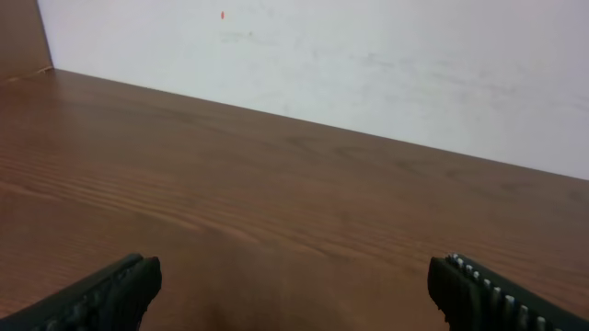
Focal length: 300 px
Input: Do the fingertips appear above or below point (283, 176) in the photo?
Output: Below.
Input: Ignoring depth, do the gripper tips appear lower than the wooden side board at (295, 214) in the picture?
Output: Yes.
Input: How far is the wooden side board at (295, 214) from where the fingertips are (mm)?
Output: Approximately 292mm.
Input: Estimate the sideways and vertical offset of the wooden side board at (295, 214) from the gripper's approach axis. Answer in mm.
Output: Left by 1mm, then down by 153mm.
